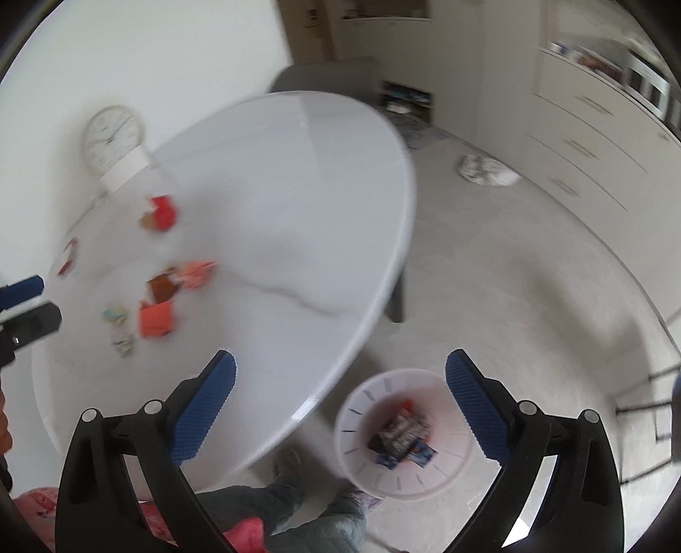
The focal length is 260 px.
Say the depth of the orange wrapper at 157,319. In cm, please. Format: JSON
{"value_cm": 28.7}

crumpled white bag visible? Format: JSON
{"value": true}

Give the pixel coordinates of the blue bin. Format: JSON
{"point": null}

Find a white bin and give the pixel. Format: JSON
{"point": [404, 433]}

